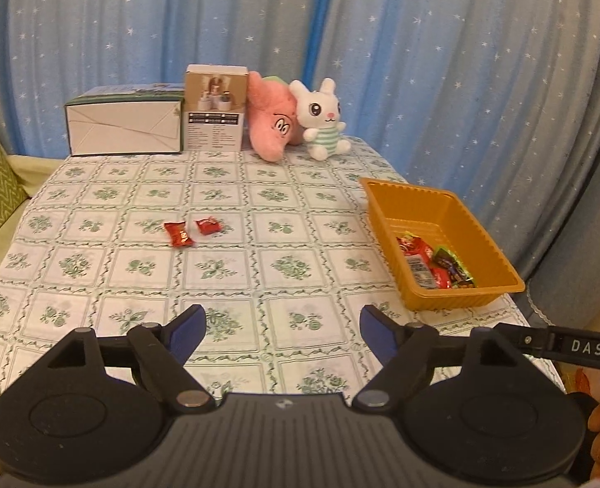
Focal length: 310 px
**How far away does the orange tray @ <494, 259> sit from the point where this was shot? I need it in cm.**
42.8 centimeters, roughly.

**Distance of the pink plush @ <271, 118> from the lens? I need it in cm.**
64.6 centimeters.

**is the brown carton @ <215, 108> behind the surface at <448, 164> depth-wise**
No.

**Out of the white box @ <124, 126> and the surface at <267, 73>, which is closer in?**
the white box @ <124, 126>

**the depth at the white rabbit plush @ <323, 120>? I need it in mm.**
I'd say 645 millimeters.

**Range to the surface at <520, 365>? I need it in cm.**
Close to 6.4 centimeters.

